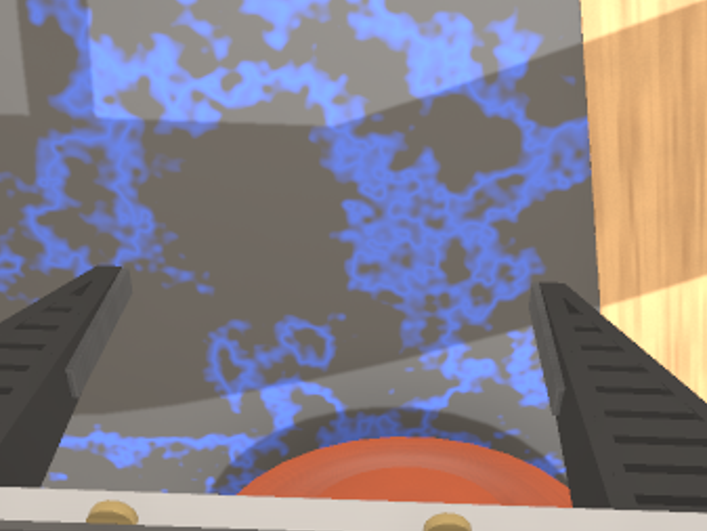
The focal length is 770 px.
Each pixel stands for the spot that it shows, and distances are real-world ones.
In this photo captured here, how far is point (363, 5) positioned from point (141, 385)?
0.17m

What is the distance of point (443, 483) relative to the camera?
32.4 cm

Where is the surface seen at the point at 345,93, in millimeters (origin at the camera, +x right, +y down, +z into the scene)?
(-3, -53, 233)

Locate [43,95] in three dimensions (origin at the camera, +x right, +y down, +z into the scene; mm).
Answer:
(-96, -53, 239)

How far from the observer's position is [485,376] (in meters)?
0.29

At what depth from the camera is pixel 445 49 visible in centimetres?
22.3

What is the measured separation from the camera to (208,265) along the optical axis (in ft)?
0.89

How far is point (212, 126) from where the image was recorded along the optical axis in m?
0.24

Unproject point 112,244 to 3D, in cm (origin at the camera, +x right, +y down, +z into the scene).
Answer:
(-8.2, -0.8, 27.0)

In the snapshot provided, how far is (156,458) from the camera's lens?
32.9 centimetres

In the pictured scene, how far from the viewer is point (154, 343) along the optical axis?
0.965 ft

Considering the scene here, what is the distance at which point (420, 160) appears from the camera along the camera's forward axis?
9.62 inches

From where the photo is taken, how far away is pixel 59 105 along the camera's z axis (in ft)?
0.79
